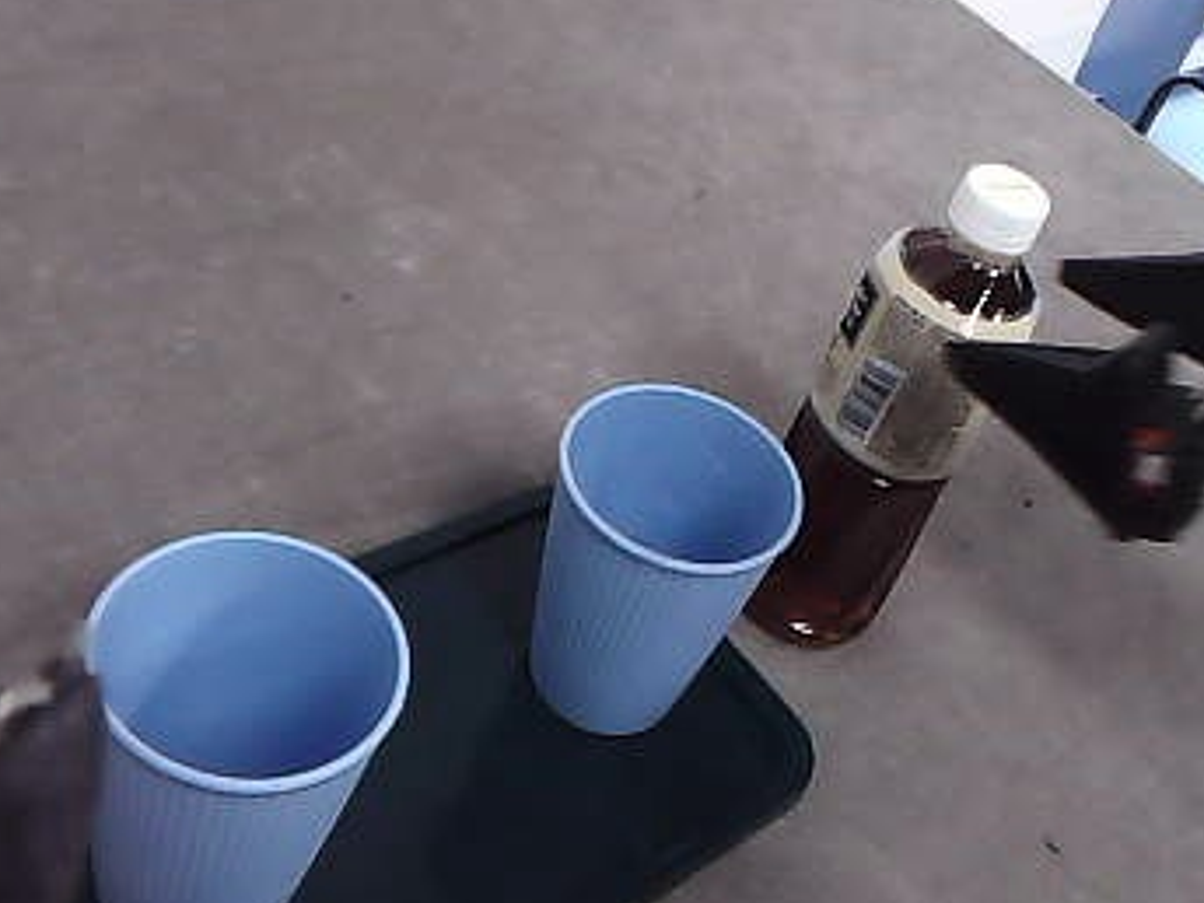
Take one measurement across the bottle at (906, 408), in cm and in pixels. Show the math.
Actual span ≈ 5.7 cm
Edges: (825, 364), (963, 440)
Span in the image = √((963 - 825)² + (440 - 364)²) = 158 px
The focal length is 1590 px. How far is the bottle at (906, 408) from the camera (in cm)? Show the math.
Distance from the camera = focal length · actual span / span in the image = 1590 · 5.7 / 158 = 57.4 cm
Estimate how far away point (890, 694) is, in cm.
63.4
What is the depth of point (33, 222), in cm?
69.0
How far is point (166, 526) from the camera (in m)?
0.59
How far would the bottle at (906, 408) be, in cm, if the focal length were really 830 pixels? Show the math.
Distance from the camera = focal length · actual span / span in the image = 830 · 5.7 / 158 = 29.9 cm
